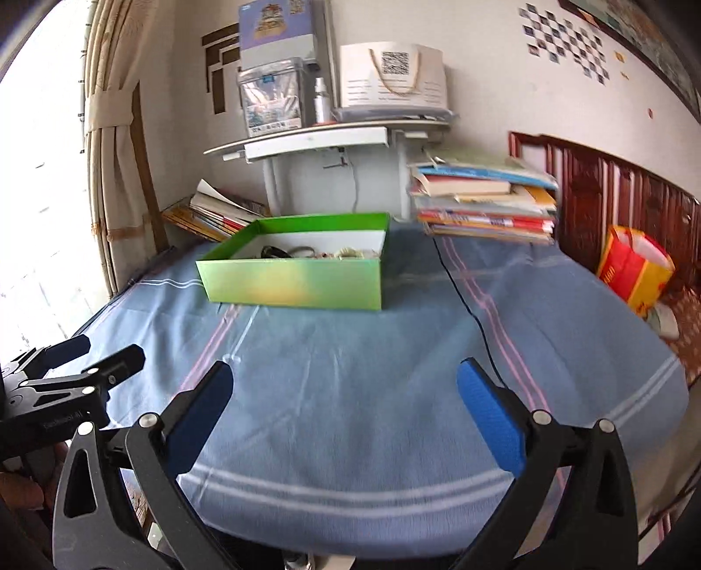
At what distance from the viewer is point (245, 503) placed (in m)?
0.142

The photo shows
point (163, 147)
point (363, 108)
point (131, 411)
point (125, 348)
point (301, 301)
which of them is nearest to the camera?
point (125, 348)

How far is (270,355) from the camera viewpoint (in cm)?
28.9

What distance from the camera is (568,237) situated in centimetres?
63.6

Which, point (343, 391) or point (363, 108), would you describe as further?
point (363, 108)

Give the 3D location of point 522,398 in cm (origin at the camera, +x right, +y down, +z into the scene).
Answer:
(16.3, 10.5, 19.5)

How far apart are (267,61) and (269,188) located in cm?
34.8

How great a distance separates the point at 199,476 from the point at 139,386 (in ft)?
0.517

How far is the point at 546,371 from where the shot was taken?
21.3 cm

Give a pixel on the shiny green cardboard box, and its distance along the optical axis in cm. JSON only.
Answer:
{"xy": [294, 285], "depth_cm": 34.6}

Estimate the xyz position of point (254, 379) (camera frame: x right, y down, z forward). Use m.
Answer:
(-0.096, 0.098, 0.258)

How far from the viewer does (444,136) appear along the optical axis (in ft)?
1.994

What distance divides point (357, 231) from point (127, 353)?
43.3 centimetres

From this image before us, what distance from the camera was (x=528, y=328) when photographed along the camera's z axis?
0.274 meters

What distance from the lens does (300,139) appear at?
39.8cm

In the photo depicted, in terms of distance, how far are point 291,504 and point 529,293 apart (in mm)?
388

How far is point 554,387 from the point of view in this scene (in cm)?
19.5

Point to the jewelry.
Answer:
[346,253]

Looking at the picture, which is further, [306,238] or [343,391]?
[306,238]
